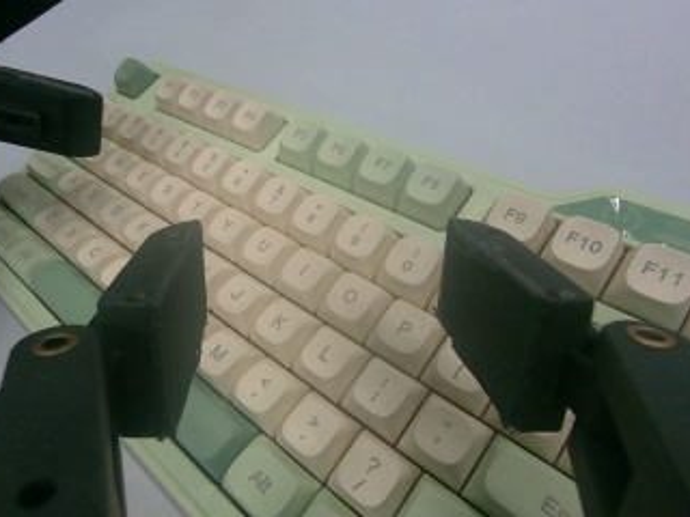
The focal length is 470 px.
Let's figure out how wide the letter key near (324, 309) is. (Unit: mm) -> It measures about 18 mm.
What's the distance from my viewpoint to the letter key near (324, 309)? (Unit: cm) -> Looks like 14.6 cm.
